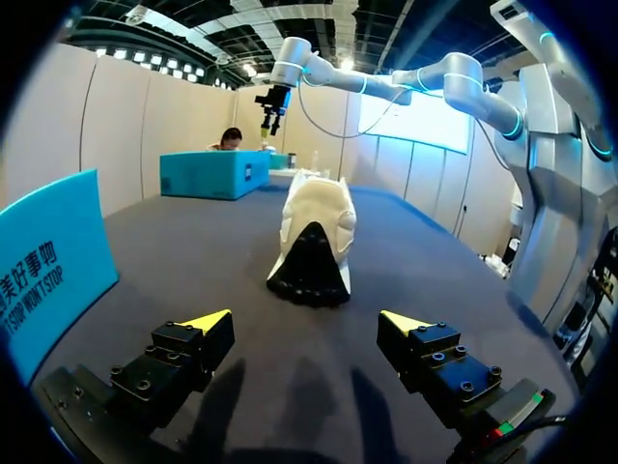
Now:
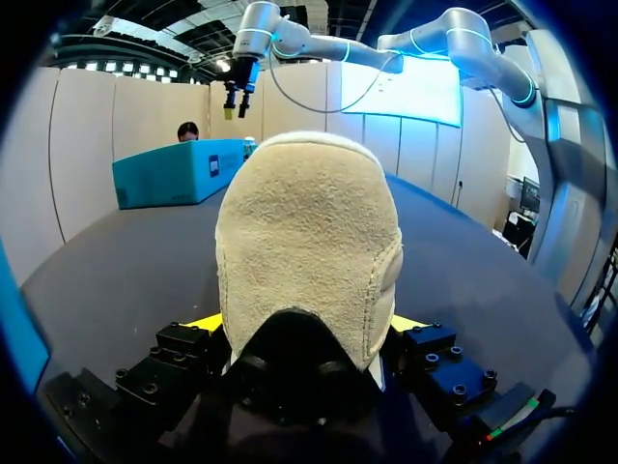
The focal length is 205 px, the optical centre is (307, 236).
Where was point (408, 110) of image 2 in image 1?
[420, 136]
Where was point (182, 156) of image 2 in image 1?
[226, 161]
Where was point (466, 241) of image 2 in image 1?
[434, 246]
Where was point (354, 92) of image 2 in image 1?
[371, 116]
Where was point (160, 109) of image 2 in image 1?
[188, 109]
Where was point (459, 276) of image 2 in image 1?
[415, 262]
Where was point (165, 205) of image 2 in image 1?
[206, 197]
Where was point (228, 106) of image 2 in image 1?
[264, 126]
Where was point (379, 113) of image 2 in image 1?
[394, 136]
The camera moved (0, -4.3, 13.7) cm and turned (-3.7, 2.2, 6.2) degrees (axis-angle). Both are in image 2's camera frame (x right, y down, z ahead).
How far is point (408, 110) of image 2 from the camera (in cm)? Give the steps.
Same point in image 1: (420, 136)
Lens distortion: too large to triangulate
Depth by eye ≈ 126.7 cm
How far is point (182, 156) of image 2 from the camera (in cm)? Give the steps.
Same point in image 1: (226, 161)
Lens distortion: too large to triangulate
Depth by eye ≈ 34.7 cm
